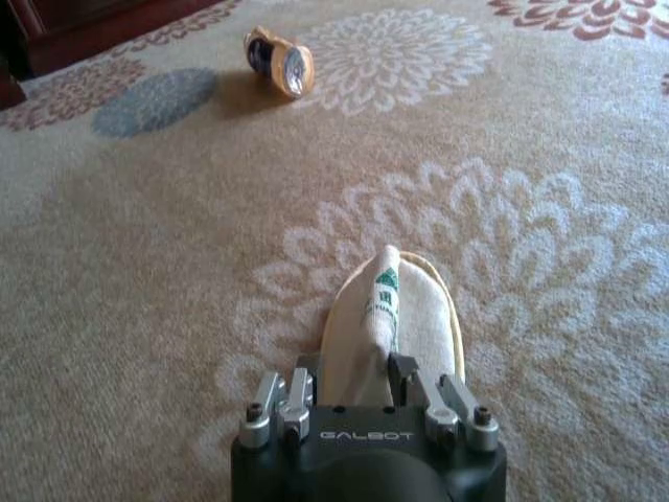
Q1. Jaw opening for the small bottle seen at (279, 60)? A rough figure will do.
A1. 0.07 m

